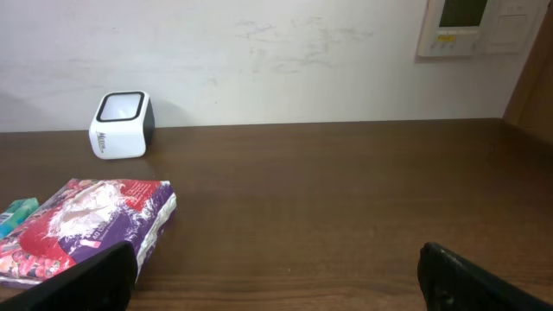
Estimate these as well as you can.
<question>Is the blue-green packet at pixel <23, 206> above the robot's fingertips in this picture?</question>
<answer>Yes.</answer>
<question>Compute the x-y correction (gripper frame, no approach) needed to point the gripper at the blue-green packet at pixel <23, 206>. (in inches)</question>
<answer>Shift 10.9 in to the left and 4.2 in down.</answer>
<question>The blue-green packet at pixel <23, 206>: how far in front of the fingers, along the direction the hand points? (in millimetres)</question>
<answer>Approx. 179 mm.</answer>
